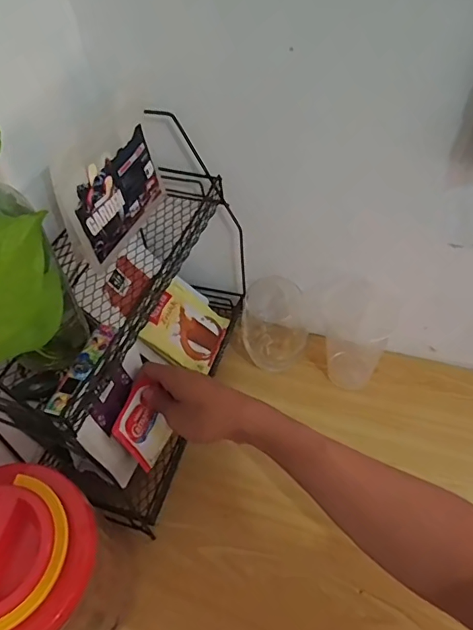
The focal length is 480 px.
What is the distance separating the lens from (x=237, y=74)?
0.485 m

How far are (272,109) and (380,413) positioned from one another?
1.226 ft

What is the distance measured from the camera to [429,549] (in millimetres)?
354

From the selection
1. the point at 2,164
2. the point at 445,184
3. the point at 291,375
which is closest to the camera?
the point at 2,164

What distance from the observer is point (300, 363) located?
0.641 meters

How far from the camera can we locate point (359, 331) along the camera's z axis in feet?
2.021

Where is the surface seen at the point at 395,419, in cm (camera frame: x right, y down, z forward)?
(19.5, 12.8, 58.8)

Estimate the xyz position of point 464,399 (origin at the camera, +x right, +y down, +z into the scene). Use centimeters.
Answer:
(28.4, 10.5, 59.6)

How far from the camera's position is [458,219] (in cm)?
46.5

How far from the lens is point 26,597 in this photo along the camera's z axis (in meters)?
0.350

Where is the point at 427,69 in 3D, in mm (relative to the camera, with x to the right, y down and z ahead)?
(153, -197, 385)

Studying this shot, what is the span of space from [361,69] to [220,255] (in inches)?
10.79

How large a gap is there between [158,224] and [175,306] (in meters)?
0.121

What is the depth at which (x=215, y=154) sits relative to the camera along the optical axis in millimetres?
520

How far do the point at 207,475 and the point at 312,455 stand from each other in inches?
7.42

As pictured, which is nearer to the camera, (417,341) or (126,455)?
(126,455)

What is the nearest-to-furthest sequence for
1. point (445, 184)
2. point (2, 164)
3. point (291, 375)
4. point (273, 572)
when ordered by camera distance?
point (2, 164)
point (445, 184)
point (273, 572)
point (291, 375)

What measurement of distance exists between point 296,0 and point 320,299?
315mm

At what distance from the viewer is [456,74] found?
0.372 m

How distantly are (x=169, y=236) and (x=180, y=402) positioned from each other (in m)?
0.173

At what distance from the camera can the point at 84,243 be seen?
0.441 m

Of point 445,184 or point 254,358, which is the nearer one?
point 445,184

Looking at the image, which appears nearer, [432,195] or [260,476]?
[432,195]
